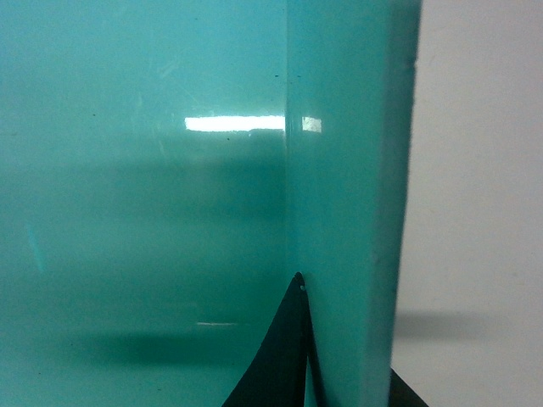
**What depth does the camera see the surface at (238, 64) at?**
0.129 m

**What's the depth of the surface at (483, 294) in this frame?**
0.151 m

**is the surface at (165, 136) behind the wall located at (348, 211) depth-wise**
yes

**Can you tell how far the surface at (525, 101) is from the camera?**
0.136 m

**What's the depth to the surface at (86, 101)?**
0.136 m

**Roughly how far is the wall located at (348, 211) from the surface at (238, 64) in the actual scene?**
0.092 m

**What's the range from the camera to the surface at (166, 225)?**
0.146 m

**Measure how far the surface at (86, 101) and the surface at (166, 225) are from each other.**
0.059 m

